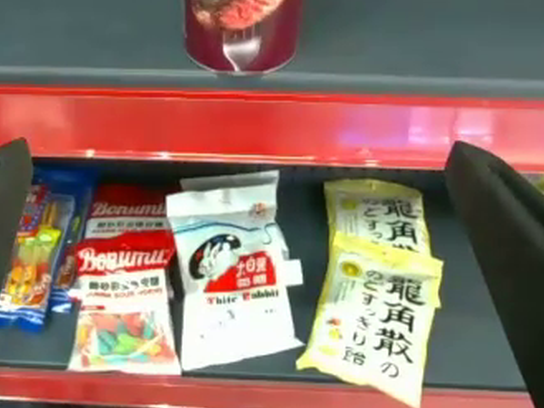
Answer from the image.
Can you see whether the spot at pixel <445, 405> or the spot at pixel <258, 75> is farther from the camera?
The spot at pixel <445, 405>.
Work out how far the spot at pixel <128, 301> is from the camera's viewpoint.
About 0.640 m.
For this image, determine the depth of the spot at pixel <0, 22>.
About 0.324 m.
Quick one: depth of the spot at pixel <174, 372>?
About 0.620 m.
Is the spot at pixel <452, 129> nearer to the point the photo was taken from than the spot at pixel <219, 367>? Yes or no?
Yes.
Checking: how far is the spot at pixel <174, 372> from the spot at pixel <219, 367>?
About 0.051 m.
